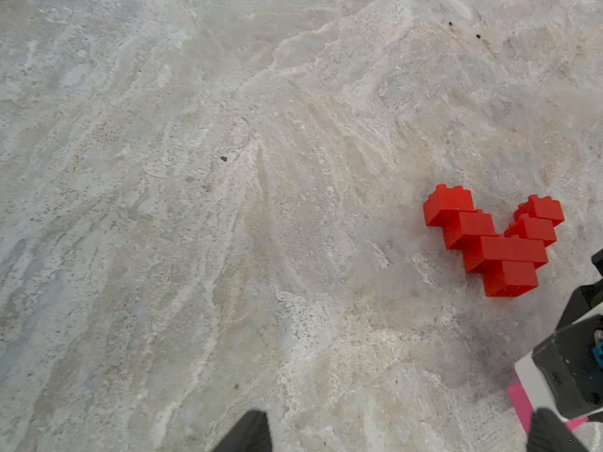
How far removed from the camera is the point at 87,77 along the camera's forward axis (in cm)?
33.5

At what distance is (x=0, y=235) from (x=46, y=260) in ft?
0.094

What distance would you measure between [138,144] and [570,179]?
405 mm

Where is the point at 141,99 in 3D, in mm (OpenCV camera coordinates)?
(-114, -90, 335)

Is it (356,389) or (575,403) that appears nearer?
(575,403)

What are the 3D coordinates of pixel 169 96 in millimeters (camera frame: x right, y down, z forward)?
(-97, -95, 339)

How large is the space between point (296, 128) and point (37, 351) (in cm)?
21.1

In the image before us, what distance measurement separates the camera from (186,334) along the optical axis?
275mm

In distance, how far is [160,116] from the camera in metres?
0.332

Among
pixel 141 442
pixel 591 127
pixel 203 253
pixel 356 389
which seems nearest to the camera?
pixel 141 442

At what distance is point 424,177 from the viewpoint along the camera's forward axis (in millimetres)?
348

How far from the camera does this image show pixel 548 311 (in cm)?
31.4

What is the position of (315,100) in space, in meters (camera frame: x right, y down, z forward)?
(0.014, -0.106, 0.361)

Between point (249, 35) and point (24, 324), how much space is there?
0.259 metres

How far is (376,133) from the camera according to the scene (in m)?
0.359

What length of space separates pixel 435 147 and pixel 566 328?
232mm

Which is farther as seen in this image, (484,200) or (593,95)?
(593,95)

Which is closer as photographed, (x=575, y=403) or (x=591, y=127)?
(x=575, y=403)

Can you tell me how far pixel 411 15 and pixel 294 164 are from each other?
0.243 m

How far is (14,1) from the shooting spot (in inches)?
13.81

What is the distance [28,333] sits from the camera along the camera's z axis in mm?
267

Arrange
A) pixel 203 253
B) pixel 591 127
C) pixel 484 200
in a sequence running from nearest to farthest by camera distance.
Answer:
pixel 203 253 < pixel 484 200 < pixel 591 127

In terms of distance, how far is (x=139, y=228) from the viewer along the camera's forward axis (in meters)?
0.297
